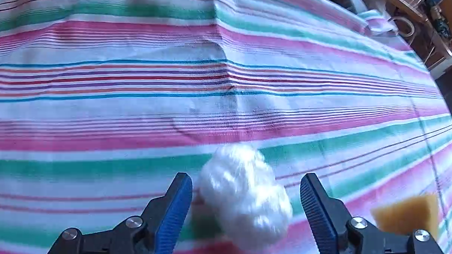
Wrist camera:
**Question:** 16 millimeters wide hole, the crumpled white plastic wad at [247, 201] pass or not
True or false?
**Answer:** false

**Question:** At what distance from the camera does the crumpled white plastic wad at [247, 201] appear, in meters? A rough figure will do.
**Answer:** ~0.12 meters

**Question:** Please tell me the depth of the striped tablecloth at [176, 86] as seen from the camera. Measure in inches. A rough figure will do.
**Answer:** ~7 inches

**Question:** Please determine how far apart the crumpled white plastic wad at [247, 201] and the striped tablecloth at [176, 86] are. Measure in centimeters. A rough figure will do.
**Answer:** ~10 centimeters

